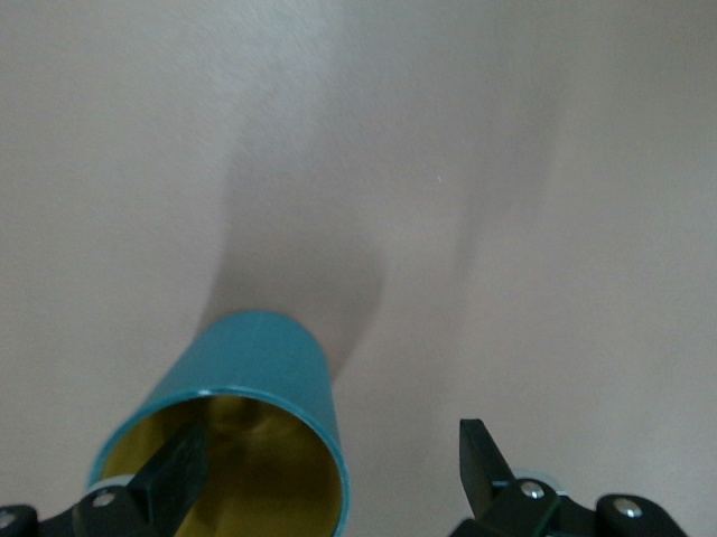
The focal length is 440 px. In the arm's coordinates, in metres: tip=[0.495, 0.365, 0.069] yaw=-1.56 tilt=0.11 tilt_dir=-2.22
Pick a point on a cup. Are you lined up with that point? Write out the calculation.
Cup: pixel (275, 364)
Going straight down, the gripper lands at: (332, 427)
Offset right in the image ≈ -0.019 m
Offset up in the image ≈ 0.029 m
Image right, in the arm's axes = (cos(yaw), sin(yaw)) = (cos(-1.56), sin(-1.56)) = (0.011, -1.000)
Image up, in the arm's axes = (-sin(yaw), cos(yaw)) = (1.000, 0.011)
Move = offset right * image right + offset up * image up = -0.019 * (0.011, -1.000) + 0.029 * (1.000, 0.011) = (0.029, 0.019) m
Goal = tip + move = (0.495, 0.365) + (0.029, 0.019) = (0.524, 0.384) m
Distance to move = sqrt(0.029^2 + 0.019^2) = 0.035 m
Lined up (within 0.02 m)? 0.035 >= 0.02, so no
